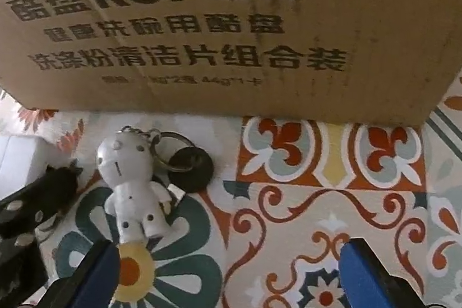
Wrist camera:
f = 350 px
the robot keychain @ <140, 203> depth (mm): 145
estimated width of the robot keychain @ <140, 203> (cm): 4.8
